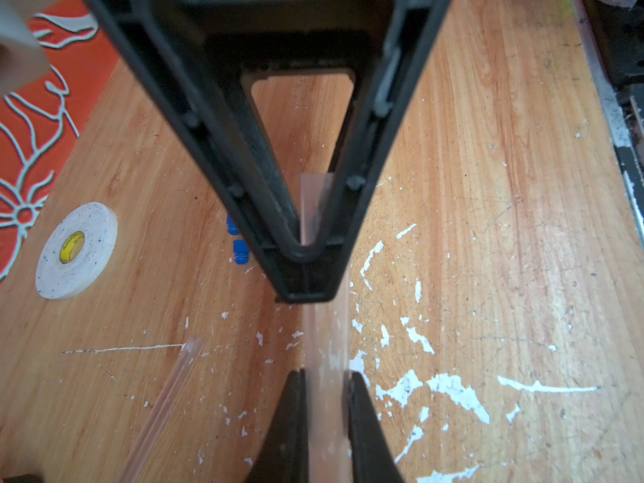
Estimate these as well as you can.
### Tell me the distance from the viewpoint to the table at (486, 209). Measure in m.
It's about 0.206 metres away.

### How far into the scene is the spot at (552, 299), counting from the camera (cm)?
Close to 17.2 centimetres.

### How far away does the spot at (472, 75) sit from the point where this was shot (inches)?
Somewhere near 9.9 inches.

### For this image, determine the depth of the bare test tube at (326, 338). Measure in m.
Maybe 0.092 metres.

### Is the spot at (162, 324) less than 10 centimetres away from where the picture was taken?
No

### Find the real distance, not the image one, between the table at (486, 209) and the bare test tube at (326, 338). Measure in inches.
I'd say 7.0 inches.

